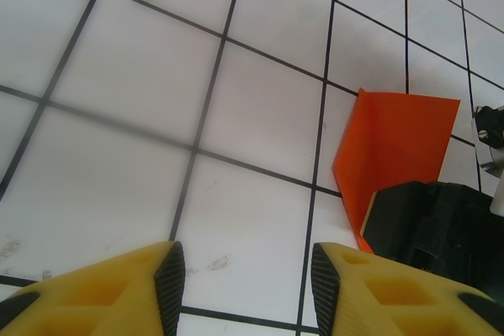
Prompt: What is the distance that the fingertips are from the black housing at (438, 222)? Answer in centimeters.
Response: 14.0 cm

